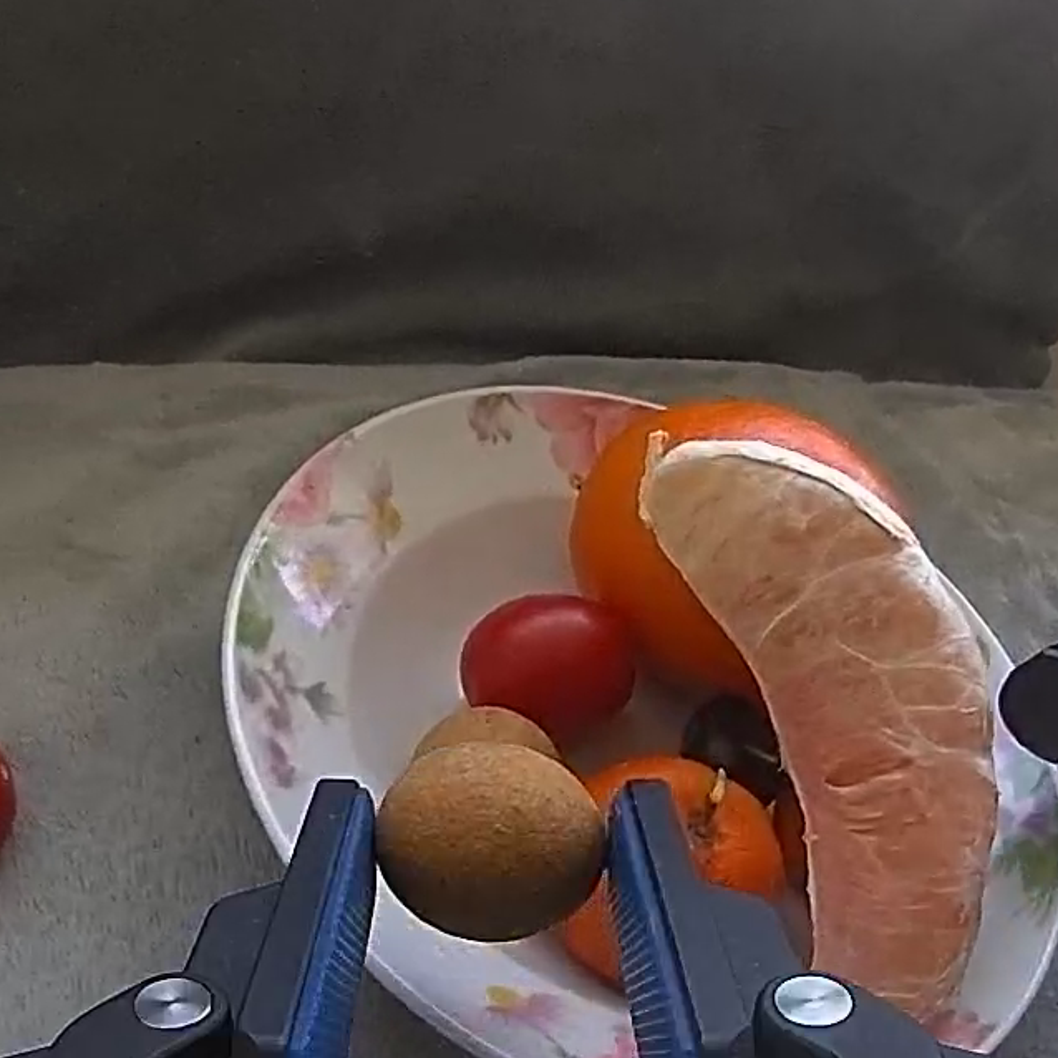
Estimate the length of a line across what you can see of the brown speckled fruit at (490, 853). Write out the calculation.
True size: about 2.4 cm
Endpoints: (490, 742), (490, 942)
Size in the image = 942 - 742 = 200 px
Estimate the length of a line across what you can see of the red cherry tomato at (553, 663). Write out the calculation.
True size: about 3.3 cm
Endpoints: (474, 623), (627, 701)
Size in the image = sqrt((627 - 474)^2 + (701 - 623)^2) = 172 px
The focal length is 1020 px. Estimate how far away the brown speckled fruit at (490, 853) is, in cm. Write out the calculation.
Depth = focal length * true size / size in the image = 1020 * 2.4 / 200 = 12.2 cm
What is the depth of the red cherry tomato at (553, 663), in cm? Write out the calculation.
Depth = focal length * true size / size in the image = 1020 * 3.3 / 172 = 19.6 cm
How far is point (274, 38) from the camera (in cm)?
23.5
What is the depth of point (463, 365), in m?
0.304
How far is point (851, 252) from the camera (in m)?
0.364
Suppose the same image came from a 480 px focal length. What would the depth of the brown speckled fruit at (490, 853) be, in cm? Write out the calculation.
Depth = focal length * true size / size in the image = 480 * 2.4 / 200 = 5.8 cm
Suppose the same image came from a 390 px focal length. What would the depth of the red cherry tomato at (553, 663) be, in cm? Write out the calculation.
Depth = focal length * true size / size in the image = 390 * 3.3 / 172 = 7.5 cm
